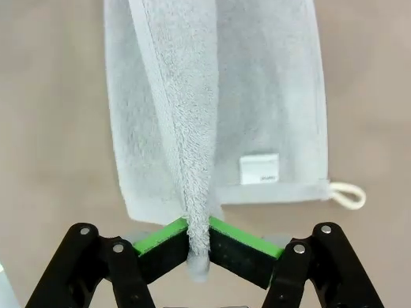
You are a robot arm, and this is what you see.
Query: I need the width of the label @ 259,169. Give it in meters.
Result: That'd be about 0.032 meters.
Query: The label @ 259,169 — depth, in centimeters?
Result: Maybe 23.2 centimeters.
